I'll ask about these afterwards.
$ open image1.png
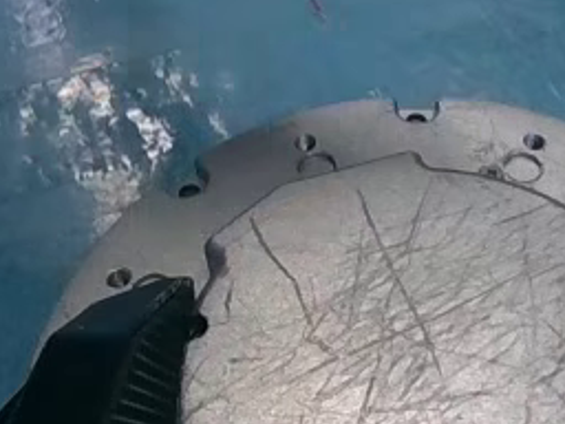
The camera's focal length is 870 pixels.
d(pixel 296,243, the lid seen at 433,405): 2.5 cm
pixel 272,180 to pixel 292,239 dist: 1.4 cm
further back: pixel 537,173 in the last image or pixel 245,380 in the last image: pixel 537,173 in the last image
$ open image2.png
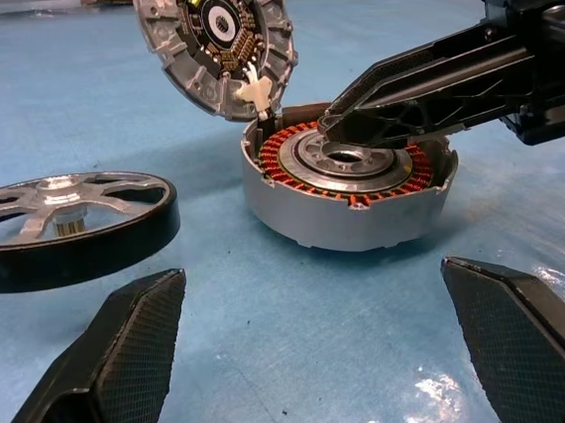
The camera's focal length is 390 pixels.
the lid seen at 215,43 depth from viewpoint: 17.7 cm
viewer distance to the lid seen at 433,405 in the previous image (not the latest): 8.7 cm
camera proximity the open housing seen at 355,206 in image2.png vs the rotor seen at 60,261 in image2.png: the rotor
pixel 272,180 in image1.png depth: 11.5 cm
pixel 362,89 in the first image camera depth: 18.3 cm
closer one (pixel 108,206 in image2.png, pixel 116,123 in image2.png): pixel 108,206 in image2.png
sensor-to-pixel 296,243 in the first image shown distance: 10.2 cm
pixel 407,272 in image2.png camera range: 16.2 cm
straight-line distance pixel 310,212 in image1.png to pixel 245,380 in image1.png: 2.3 cm
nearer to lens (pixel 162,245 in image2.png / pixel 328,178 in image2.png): pixel 162,245 in image2.png
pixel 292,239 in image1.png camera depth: 10.3 cm
